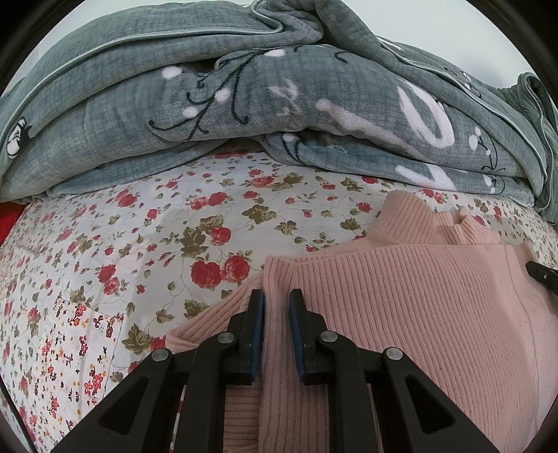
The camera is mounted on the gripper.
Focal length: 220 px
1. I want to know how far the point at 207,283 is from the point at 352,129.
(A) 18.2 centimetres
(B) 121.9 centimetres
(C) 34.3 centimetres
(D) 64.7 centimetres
A
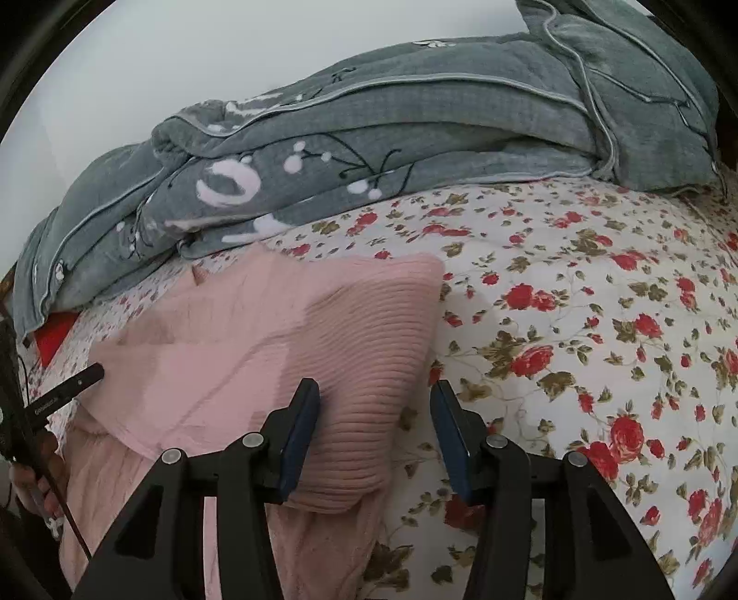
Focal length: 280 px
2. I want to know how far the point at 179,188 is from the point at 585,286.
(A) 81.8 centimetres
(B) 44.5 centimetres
B
